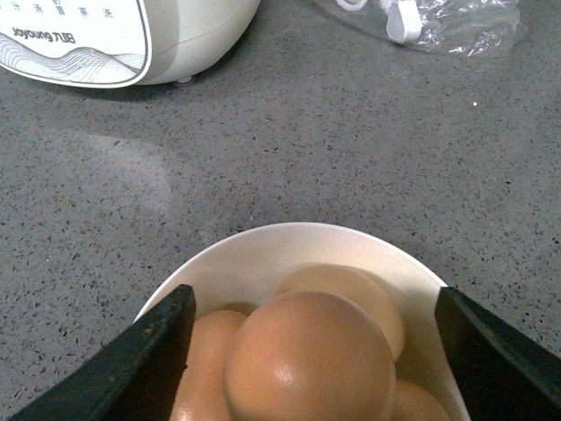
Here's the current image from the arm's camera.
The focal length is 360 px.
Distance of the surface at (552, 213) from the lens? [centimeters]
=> Roughly 19.5 centimeters.
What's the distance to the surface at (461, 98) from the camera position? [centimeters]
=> Its depth is about 26.1 centimeters.
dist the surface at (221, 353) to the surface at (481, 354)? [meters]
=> I get 0.074 meters.
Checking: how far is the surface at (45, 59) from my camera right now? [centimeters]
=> The camera is 23.5 centimeters from the surface at (45, 59).
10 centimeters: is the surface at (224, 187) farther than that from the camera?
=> yes
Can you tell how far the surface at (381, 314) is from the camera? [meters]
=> Roughly 0.117 meters from the viewpoint.
